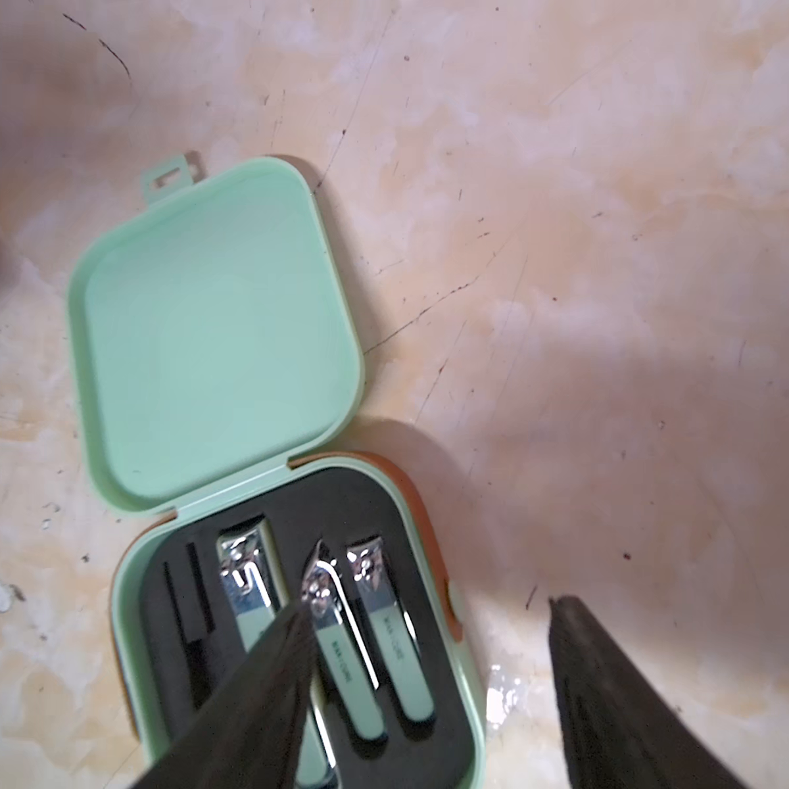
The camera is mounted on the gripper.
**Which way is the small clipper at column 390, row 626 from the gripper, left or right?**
Left

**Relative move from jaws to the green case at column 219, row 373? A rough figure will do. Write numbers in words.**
Seventy-nine millimetres to the left, seventeen millimetres up and ninety-one millimetres forward

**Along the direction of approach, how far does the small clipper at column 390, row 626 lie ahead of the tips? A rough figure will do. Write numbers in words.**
Thirty-four millimetres

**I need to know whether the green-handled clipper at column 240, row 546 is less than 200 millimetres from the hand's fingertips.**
Yes

